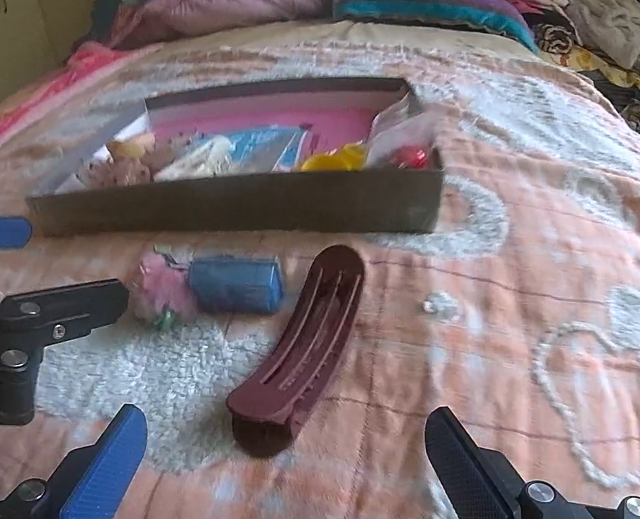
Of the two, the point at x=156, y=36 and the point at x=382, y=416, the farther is the point at x=156, y=36.
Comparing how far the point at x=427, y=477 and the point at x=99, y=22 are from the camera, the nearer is the point at x=427, y=477.
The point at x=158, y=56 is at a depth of 37 in.
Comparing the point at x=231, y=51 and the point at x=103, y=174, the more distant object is the point at x=231, y=51.
